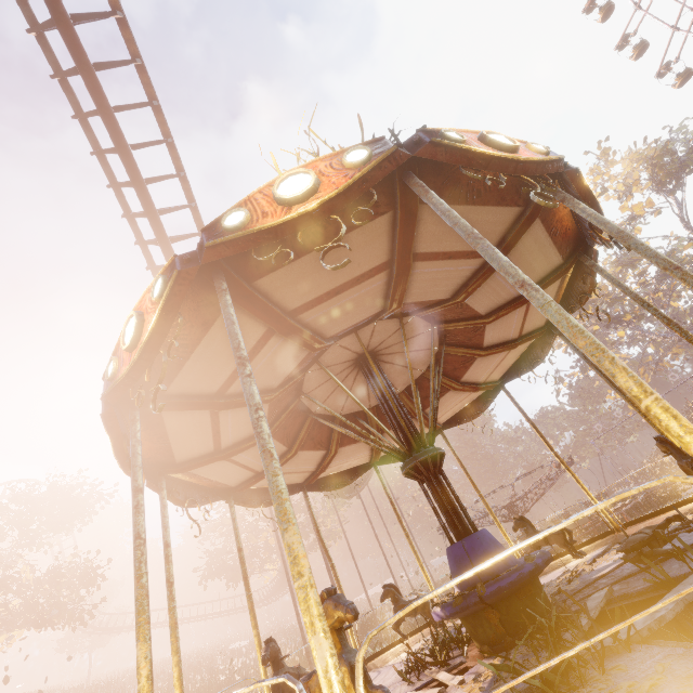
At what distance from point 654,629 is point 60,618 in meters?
33.0

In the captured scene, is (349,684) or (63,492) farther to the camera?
(63,492)

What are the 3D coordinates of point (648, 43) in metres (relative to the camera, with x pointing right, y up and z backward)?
(31.20, 31.31, -35.84)

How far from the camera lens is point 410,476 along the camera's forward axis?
510 cm

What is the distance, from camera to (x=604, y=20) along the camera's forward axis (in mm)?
37375

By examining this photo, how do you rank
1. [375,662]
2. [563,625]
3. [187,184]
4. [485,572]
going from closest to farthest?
[563,625]
[485,572]
[375,662]
[187,184]

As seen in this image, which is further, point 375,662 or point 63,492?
point 63,492

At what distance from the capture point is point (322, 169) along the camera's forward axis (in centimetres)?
295

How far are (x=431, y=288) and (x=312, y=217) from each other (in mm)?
2174

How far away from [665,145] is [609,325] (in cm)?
2212

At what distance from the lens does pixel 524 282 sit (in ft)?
7.18

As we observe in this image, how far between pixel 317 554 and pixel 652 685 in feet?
278

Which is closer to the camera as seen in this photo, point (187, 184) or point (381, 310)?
point (381, 310)

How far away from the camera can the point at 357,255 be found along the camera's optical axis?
3516mm

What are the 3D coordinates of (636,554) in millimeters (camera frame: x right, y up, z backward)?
(2825, -2033, -3379)

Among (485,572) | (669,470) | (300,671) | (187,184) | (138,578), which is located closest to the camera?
(138,578)

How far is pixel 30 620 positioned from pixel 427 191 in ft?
110

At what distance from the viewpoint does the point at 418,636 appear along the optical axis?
6566mm

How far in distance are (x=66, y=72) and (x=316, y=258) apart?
10732 mm

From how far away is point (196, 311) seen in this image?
3365 millimetres

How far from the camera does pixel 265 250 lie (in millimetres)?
3170

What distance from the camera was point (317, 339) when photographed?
420 cm

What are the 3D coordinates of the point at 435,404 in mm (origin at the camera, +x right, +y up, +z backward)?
(1558, -1010, -6043)
